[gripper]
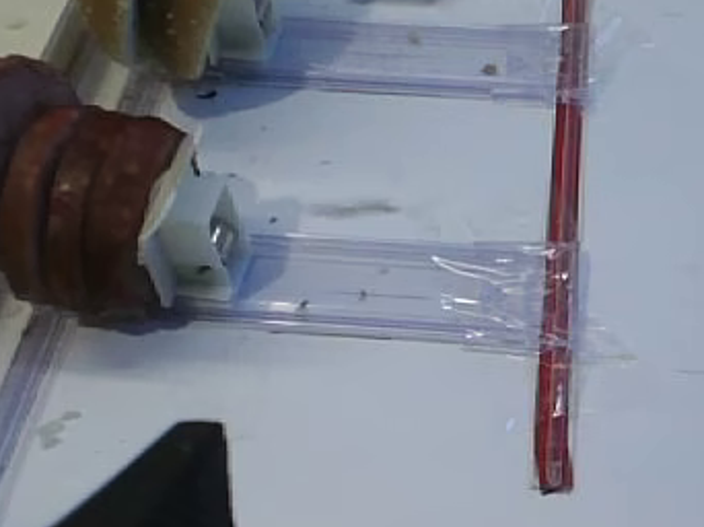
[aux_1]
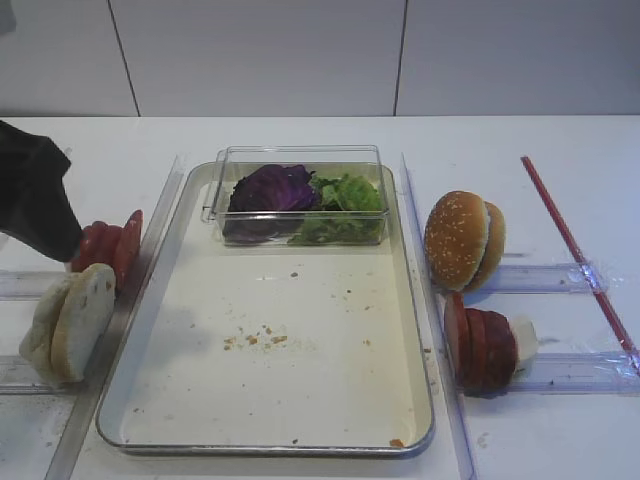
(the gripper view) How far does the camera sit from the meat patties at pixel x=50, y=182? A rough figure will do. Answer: From where the picture was taken, the meat patties at pixel x=50, y=182 is about 278 mm away.
